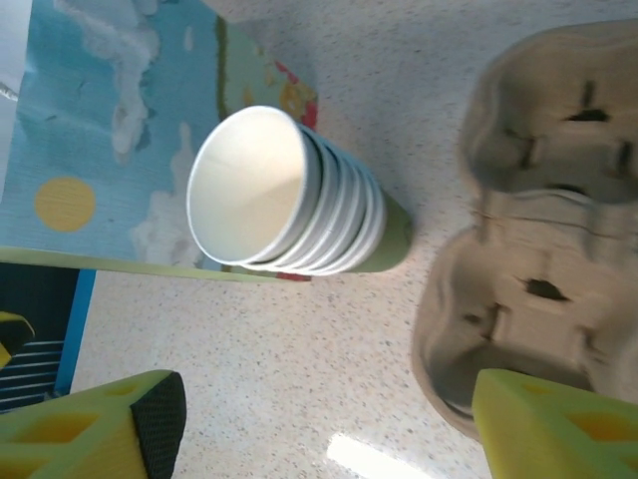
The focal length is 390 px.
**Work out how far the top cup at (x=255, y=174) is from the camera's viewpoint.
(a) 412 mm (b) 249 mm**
b

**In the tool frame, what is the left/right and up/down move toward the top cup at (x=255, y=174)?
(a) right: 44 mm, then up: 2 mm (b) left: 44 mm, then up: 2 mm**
b

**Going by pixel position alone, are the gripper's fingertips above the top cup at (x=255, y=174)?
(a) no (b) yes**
a

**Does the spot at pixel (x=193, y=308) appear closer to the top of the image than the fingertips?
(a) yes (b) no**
a

